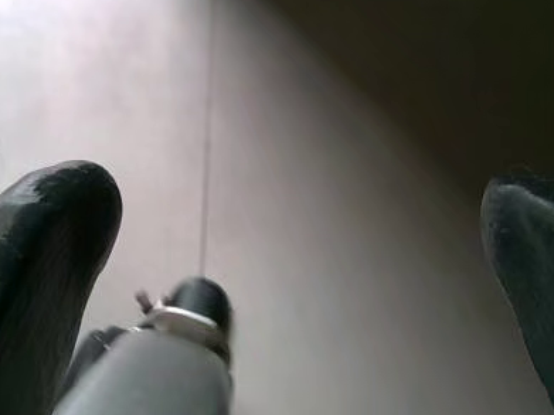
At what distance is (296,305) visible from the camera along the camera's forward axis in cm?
65.1

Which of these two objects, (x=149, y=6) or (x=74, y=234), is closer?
(x=74, y=234)

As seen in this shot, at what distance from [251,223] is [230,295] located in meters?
0.083

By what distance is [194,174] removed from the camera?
0.634 metres

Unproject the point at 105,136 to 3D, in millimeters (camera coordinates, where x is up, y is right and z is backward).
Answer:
(79, -192, -623)

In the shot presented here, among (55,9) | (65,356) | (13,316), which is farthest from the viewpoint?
(55,9)

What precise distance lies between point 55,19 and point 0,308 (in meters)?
0.635

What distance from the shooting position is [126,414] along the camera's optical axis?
17.4 centimetres

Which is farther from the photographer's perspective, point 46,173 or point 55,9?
point 55,9

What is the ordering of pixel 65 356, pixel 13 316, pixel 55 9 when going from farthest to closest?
pixel 55 9 → pixel 65 356 → pixel 13 316

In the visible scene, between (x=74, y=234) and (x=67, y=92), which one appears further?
(x=67, y=92)

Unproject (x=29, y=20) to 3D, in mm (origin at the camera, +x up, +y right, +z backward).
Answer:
(211, -280, -610)

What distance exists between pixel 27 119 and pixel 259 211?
280mm

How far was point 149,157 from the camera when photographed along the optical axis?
629mm

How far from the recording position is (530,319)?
0.091 meters

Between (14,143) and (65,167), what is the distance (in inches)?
23.12

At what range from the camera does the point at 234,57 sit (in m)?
0.631

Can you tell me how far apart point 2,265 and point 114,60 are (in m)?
0.603

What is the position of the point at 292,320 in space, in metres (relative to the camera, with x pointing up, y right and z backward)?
(-0.125, 0.017, -0.651)

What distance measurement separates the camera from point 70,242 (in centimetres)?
7.8

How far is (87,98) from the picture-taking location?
2.033 ft

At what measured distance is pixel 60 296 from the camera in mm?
76

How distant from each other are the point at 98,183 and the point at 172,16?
0.579 meters
